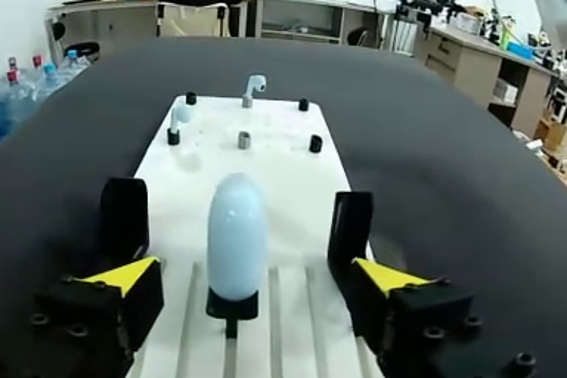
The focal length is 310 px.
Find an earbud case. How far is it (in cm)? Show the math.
Pixel: (235, 235)
Edge pixels: (207, 237), (266, 237)
Apparent size = 266 - 207 = 59 px
True size ≈ 2.2 cm
Distance = focal length × true size / apparent size = 310 × 2.2 / 59 = 11.6 cm
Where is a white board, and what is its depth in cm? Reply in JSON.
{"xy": [282, 154], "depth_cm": 25.5}
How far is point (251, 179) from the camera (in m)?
0.223
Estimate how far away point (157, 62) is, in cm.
47.7
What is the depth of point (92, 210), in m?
0.189
